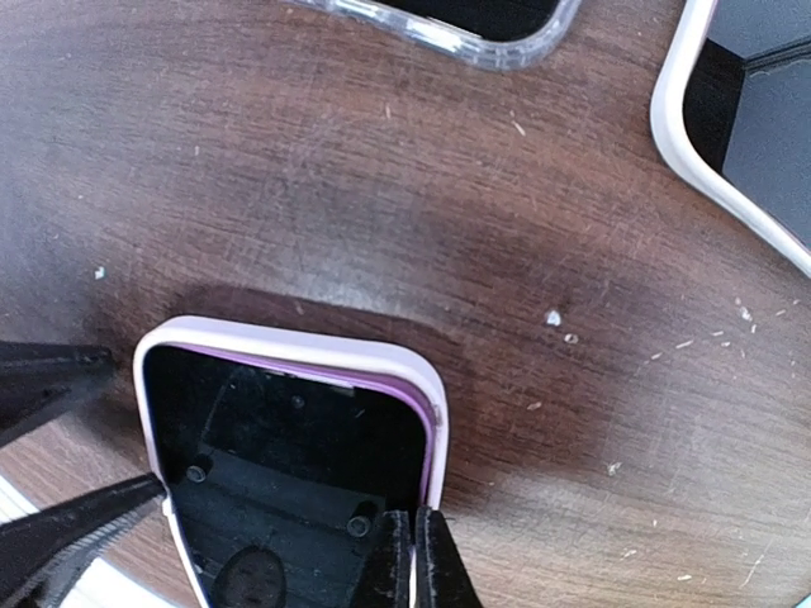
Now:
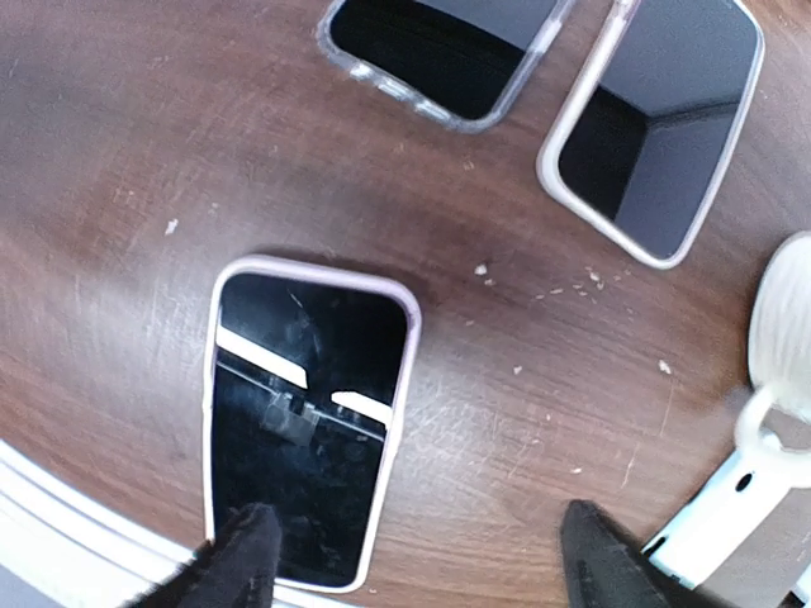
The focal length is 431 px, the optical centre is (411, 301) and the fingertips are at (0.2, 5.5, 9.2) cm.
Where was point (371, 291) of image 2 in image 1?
[348, 371]
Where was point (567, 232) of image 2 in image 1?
[702, 240]
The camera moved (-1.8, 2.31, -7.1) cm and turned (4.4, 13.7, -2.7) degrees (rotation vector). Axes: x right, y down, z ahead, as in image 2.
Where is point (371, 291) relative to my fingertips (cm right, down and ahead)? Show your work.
In image 1: (348, 371)
Lens distortion: small
Without the rotation = (348, 371) rotated by (-4.4, -13.7, 2.7) degrees = (230, 406)
Shift in x = 230 - 371 = -141 px
Pixels from centre = 230 - 411 = -181 px
Depth = (focal length × move right - pixels from centre × move ahead) / shift = (431 × (-1.8) - (-181) × (-7.1)) / (-141) = (-775.8 - 1285.1) / (-141) = -2060.9 / (-141) = 14.6 cm
Right of the camera = (x - centre x) × depth / focal length = (371 - 411) × 14.6 / 431 = -1.4 cm
Down from the camera = (y - centre y) × depth / focal length = (291 - 301) × 14.6 / 431 = -0.3 cm
Offset = (right, down, depth) - fingertips = (-1.4, -0.3, 14.6) - (0.2, 5.5, 9.2) = (-1.6, -5.8, 5.4) cm
Would the fingertips close on that exact spot? no
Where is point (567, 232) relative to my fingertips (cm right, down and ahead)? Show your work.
In image 1: (702, 240)
Lens distortion: large, but it has little effect on this depth
Without the rotation = (702, 240) rotated by (-4.4, -13.7, 2.7) degrees = (571, 289)
Shift in y = 289 - 232 = 57 px
Pixels from centre = 289 - 301 = -12 px
Depth = (focal length × move down - pixels from centre × move ahead) / shift = (431 × 2.31 - (-12) × (-7.1)) / 57 = (995.61 - 85.2) / 57 = 910.41 / 57 = 16.0 cm
Right of the camera ≈ 6.1 cm
Down from the camera ≈ -2.7 cm
Offset = (right, down, depth) - fingertips = (6.1, -2.7, 16.0) - (0.2, 5.5, 9.2) = (5.9, -8.2, 6.8) cm
Would the fingertips close on that exact spot? no
